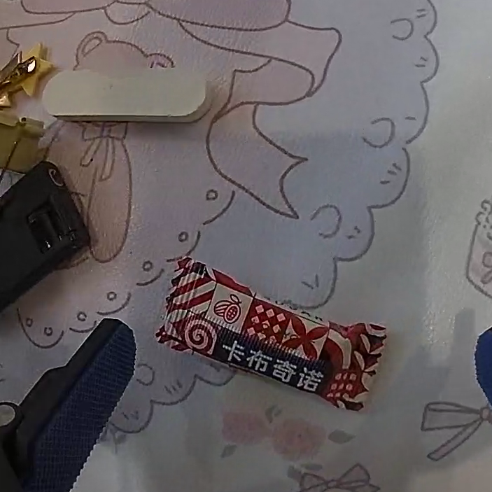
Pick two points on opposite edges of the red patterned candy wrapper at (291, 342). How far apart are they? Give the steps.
Physical size ~ 6.5 cm
Opposite edges: (167, 299), (377, 372)
Size in pixels = sqrt((377 - 167)**2 + (372 - 299)**2) = 222 px
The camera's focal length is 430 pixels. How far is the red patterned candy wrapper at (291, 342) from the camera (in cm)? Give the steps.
Depth = focal length * physical size / size in pixels = 430 * 6.5 / 222 = 12.6 cm
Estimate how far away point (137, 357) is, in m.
0.13
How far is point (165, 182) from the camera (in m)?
0.13
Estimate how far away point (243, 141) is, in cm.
12.9
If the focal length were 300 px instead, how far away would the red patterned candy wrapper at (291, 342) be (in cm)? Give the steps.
Depth = focal length * physical size / size in pixels = 300 * 6.5 / 222 = 8.8 cm
